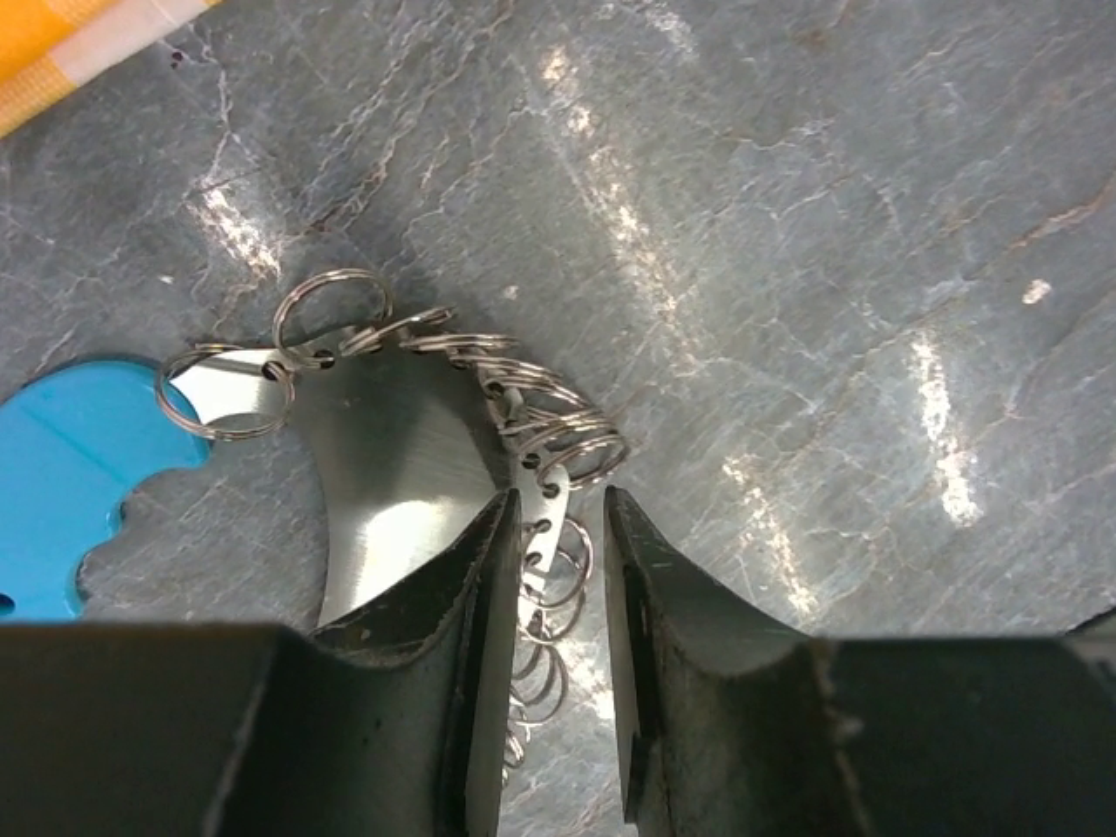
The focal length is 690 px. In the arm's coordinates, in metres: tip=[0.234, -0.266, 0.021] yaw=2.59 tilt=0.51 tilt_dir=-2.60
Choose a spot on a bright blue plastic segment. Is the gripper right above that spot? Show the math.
Bright blue plastic segment: at (88, 435)
Where the gripper would land: (550, 484)
Gap right in the image ≈ -0.088 m
Gap up in the image ≈ 0.025 m
Image right, in the arm's axes = (cos(yaw), sin(yaw)) = (cos(2.59), sin(2.59)) = (-0.852, 0.524)
Image up, in the arm's axes = (-sin(yaw), cos(yaw)) = (-0.524, -0.852)
Move = gap right × image right + gap up × image up = -0.088 × (-0.852, 0.524) + 0.025 × (-0.524, -0.852) = (0.062, -0.067) m
Goal = tip + move = (0.234, -0.266) + (0.062, -0.067) = (0.296, -0.333) m
Distance to move = √(0.062² + (-0.067)²) = 0.091 m
Lined up (within 0.02 m)? 0.091 ≥ 0.02, so no
